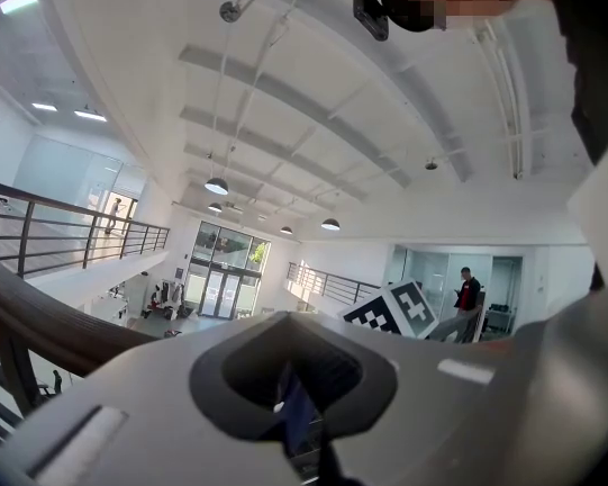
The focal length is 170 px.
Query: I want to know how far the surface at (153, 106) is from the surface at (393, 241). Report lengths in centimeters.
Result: The distance is about 554.1 centimeters.
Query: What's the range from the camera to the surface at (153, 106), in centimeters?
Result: 159.1 centimeters or so.
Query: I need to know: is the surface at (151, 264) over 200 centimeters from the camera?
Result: Yes.
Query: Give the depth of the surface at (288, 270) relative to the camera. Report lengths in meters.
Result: It's 7.818 meters away.
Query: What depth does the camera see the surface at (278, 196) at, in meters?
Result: It's about 5.900 meters away.
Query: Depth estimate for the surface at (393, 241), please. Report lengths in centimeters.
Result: Depth: 398.1 centimeters.
